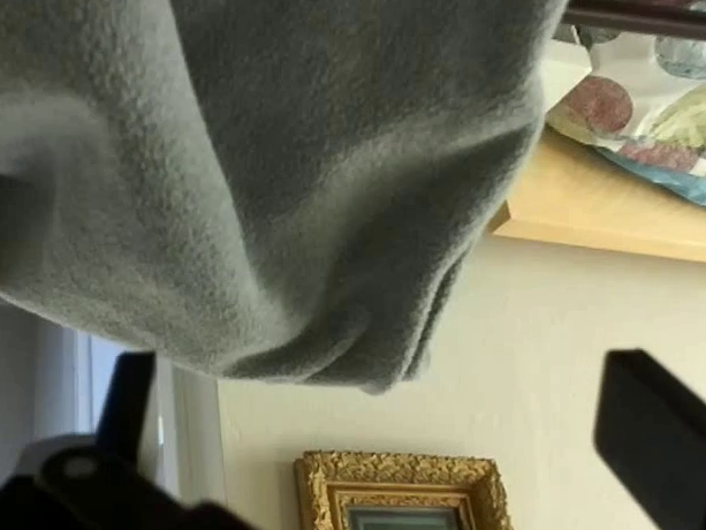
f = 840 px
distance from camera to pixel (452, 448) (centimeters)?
Roughly 131.2cm.
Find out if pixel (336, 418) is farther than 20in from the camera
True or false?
true
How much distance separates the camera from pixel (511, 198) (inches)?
About 53.9in.
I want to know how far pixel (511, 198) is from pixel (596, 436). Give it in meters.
~1.220m
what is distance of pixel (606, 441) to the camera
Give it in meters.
Close to 0.166m.
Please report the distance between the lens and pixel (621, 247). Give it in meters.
Depth: 1.494m.
